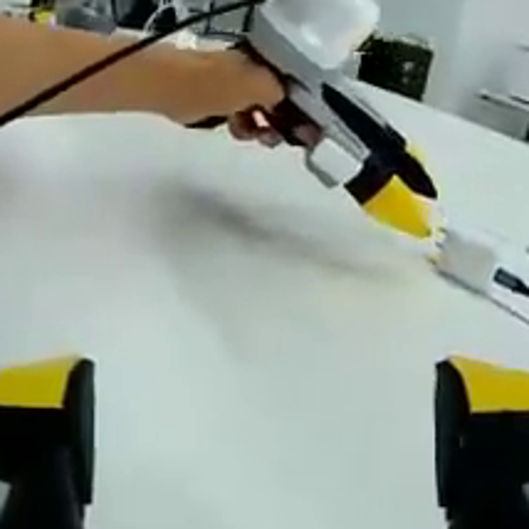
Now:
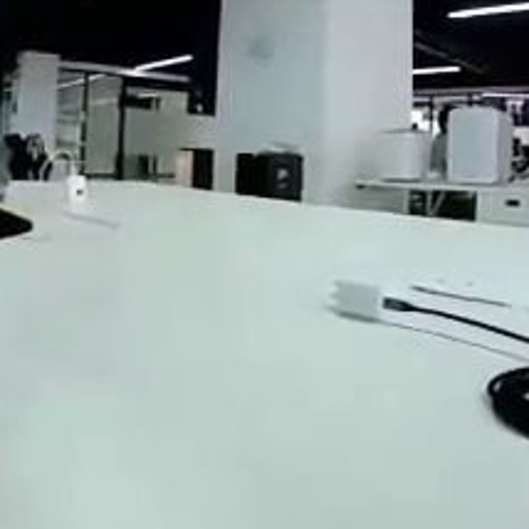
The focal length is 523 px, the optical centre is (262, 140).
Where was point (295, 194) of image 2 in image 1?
[417, 91]
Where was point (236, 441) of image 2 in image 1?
[245, 469]
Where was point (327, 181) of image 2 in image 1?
[452, 84]
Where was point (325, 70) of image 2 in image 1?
out of view
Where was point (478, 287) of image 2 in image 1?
out of view
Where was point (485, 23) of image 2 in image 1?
out of view
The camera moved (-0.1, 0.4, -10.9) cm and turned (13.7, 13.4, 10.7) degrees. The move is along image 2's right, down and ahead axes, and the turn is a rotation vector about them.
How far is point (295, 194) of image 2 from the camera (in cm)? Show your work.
Match in image 1: (417, 91)
Lens distortion: small
With the camera's turn undone = (417, 91) rotated by (-13.7, -13.4, -10.7) degrees = (291, 200)
Shift in y = 200 − 194 = 6 px, too small to triangulate
Estimated depth ≈ 313.0 cm
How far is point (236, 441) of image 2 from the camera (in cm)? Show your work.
Match in image 1: (245, 469)
Lens distortion: too large to triangulate
Estimated depth ≈ 24.0 cm
